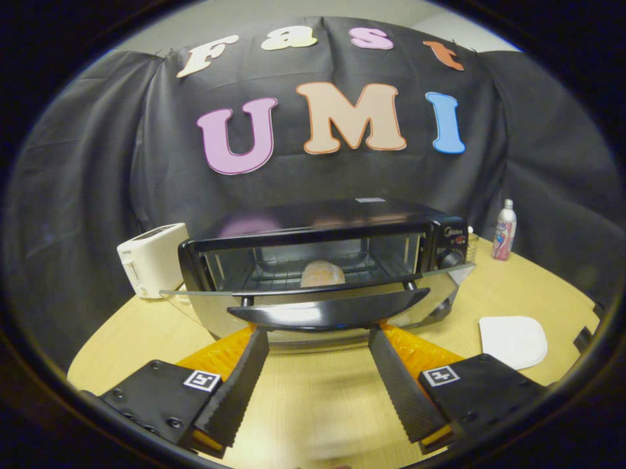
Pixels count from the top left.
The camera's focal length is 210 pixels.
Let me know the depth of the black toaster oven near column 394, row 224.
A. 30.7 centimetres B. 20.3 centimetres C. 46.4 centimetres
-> B. 20.3 centimetres
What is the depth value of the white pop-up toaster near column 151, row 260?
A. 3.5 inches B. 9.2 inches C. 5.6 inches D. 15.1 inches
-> D. 15.1 inches
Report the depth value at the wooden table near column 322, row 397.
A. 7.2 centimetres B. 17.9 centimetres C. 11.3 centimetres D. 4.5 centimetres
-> B. 17.9 centimetres
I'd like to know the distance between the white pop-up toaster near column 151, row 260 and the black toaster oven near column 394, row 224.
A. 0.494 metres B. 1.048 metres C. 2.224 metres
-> A. 0.494 metres
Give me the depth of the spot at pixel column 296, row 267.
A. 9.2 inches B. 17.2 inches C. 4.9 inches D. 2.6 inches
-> B. 17.2 inches
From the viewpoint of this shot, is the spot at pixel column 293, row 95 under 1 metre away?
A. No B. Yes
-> B. Yes
